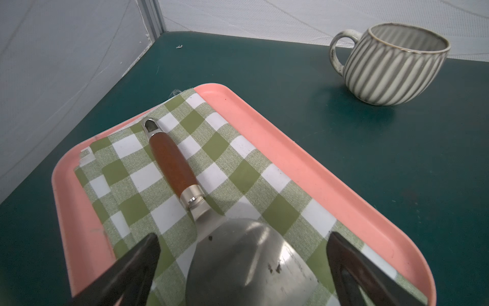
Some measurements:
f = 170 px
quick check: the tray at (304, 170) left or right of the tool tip right
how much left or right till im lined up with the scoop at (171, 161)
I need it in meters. 0.067 m left
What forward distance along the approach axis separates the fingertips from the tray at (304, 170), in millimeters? around 91 mm
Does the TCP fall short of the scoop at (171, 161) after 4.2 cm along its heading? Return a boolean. true
